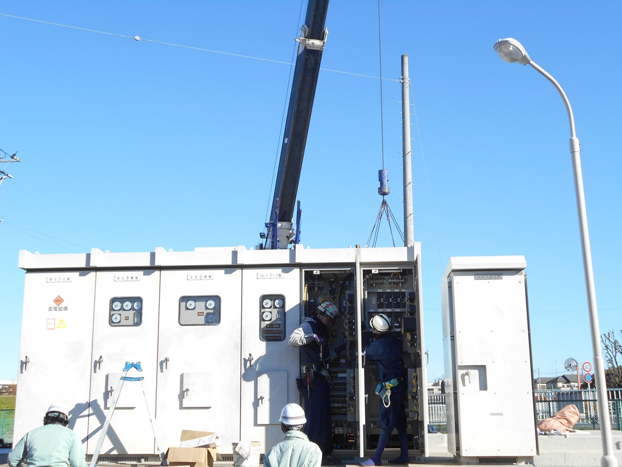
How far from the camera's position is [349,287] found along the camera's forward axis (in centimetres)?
1232

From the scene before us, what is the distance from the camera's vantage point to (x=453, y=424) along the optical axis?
440 inches

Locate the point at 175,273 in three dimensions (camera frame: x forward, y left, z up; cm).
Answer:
(1198, 224, -66)

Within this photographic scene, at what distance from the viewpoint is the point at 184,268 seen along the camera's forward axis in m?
12.0

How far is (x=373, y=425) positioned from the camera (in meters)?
12.1

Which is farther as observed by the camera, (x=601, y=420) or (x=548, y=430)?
(x=548, y=430)

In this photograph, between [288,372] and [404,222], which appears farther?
[404,222]

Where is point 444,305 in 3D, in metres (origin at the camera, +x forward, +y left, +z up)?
(11.84, -2.19, -1.18)

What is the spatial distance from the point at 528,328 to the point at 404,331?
1882mm

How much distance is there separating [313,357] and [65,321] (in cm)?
417

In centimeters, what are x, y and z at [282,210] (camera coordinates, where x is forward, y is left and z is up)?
(1883, 73, 61)

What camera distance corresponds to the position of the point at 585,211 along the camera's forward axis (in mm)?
9031

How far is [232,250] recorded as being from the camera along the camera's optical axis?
11.9m

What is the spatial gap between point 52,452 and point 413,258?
22.2 ft

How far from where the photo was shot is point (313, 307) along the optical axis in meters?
12.0

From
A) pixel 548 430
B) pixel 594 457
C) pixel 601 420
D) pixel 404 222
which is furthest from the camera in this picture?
pixel 404 222

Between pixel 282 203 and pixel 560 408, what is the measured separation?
29.5 ft

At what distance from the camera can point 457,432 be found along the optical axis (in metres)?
11.0

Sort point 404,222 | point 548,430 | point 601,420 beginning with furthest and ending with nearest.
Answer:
1. point 404,222
2. point 548,430
3. point 601,420

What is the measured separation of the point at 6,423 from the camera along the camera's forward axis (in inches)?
882

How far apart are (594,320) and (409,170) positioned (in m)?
10.2

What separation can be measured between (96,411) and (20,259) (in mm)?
2856

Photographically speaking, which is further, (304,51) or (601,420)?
(304,51)
